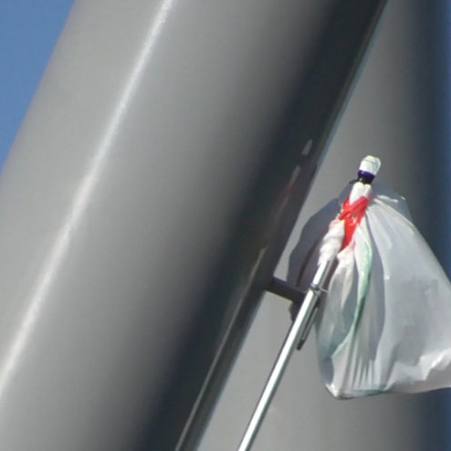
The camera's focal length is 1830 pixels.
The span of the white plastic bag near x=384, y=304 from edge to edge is 0.27 meters.
